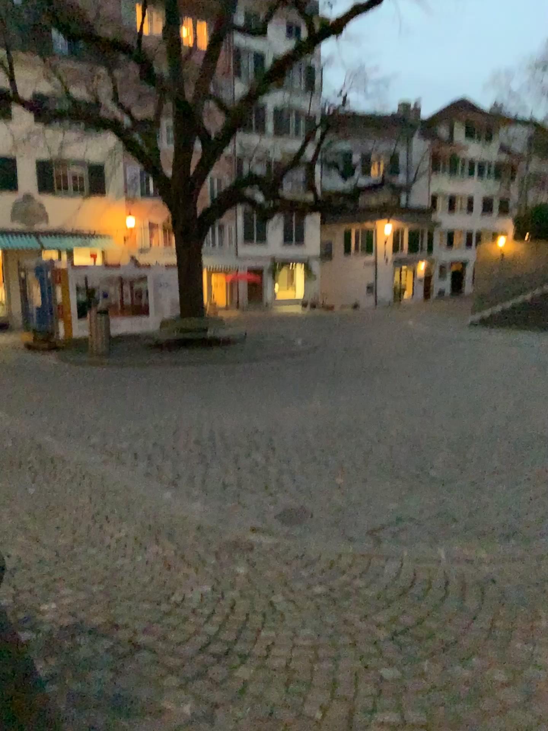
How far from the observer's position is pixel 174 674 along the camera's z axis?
237 centimetres

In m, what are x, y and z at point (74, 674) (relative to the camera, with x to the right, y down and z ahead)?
(-0.77, 1.22, 2.33)

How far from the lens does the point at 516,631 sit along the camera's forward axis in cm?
280

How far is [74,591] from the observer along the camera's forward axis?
10.3 ft

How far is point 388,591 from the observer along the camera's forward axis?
10.6ft

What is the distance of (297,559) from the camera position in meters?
3.66

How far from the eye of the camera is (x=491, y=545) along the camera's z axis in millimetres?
3822

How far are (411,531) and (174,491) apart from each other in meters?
1.97

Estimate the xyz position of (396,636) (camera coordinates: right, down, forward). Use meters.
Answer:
(0.56, 1.27, 2.74)

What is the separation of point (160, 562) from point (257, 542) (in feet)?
2.20

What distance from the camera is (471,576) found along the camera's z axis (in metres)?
3.39

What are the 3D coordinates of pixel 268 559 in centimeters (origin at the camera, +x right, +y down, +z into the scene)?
(-3, 123, 366)

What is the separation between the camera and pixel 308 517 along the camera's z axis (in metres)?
4.39

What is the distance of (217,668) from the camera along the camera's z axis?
95.7 inches
